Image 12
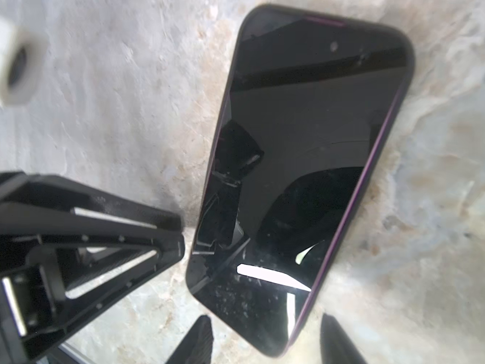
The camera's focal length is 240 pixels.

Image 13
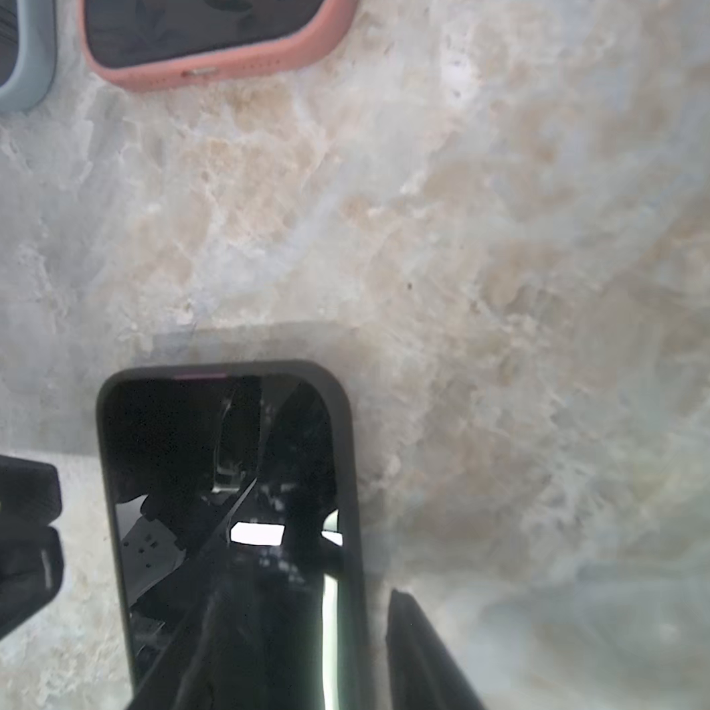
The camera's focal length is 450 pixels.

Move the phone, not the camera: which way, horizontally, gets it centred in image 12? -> Left
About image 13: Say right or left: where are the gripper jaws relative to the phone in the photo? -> Right
